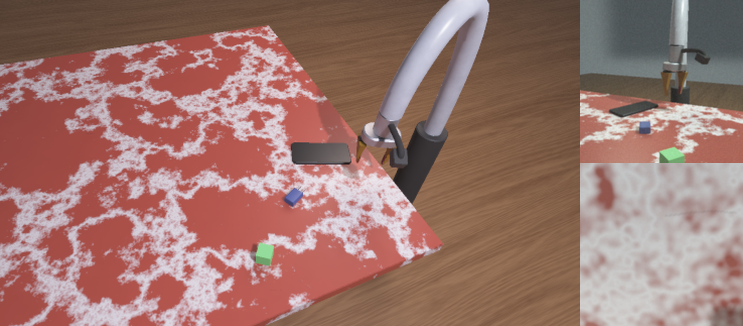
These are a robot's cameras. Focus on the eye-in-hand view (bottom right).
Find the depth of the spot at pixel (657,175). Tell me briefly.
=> 15.7 centimeters or so.
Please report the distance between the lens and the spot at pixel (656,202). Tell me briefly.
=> Roughly 16.0 centimeters from the viewpoint.
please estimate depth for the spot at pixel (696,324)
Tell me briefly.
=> About 17.8 centimeters.
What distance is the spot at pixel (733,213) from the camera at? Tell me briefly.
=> Somewhere near 16.4 centimeters.
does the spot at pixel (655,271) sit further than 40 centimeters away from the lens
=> No.
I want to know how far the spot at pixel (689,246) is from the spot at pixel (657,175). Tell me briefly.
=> Around 3.0 centimeters, point to point.
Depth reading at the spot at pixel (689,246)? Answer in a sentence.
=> It's roughly 16.7 centimeters from the lens.
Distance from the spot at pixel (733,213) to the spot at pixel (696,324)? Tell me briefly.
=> Looks like 4.9 centimeters.
